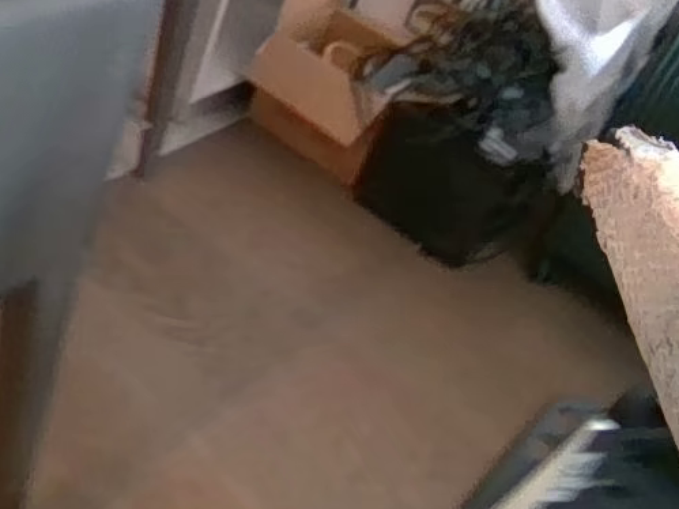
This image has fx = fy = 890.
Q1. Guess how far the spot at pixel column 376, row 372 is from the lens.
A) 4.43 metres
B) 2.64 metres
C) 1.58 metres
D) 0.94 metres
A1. C

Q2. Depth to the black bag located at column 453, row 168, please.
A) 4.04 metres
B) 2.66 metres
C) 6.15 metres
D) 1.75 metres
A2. D

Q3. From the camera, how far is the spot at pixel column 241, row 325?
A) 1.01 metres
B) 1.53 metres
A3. B

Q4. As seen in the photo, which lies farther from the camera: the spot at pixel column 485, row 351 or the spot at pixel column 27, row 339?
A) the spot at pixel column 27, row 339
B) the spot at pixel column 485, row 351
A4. B

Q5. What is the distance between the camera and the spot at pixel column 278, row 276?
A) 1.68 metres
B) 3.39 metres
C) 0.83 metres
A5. A

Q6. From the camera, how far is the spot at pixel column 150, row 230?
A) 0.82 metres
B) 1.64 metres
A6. B

